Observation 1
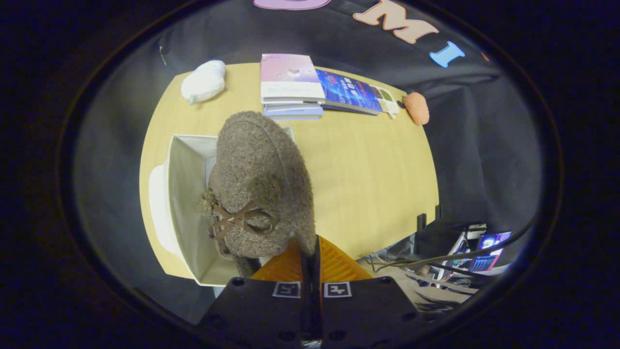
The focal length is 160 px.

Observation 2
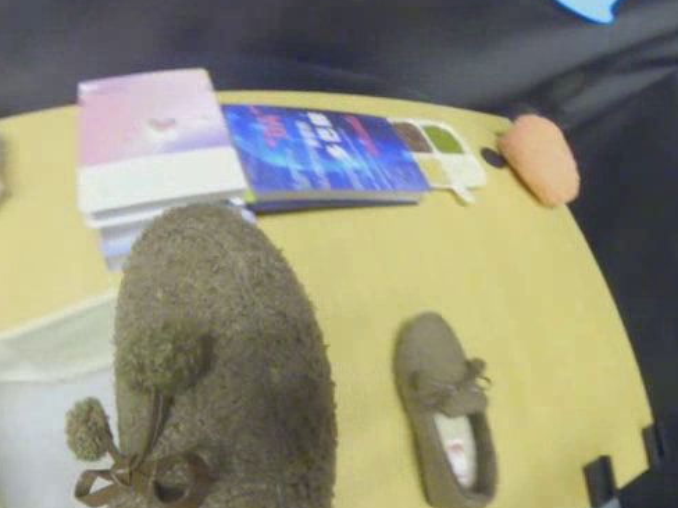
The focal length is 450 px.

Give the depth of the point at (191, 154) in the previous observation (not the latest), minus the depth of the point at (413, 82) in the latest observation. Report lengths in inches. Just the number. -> -25.3
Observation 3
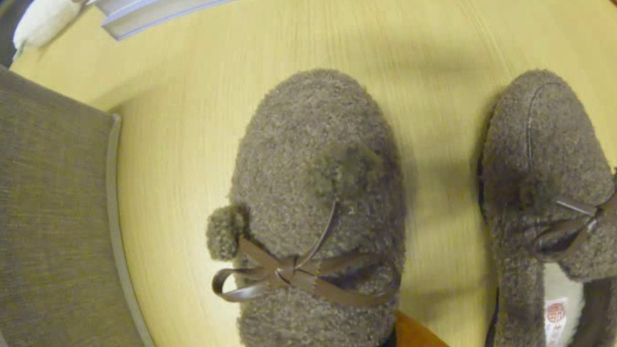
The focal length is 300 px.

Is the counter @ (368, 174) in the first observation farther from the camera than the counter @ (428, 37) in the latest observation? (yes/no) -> Yes
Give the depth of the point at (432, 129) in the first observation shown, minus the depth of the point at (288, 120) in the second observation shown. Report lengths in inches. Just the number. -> 15.5
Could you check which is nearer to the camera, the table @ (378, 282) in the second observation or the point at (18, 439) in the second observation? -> point at (18, 439) in the second observation
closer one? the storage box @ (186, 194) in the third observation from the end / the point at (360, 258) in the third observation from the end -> storage box @ (186, 194) in the third observation from the end
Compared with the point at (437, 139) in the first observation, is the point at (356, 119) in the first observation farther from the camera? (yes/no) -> No
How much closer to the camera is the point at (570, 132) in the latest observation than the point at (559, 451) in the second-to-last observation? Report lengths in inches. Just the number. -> 15.2
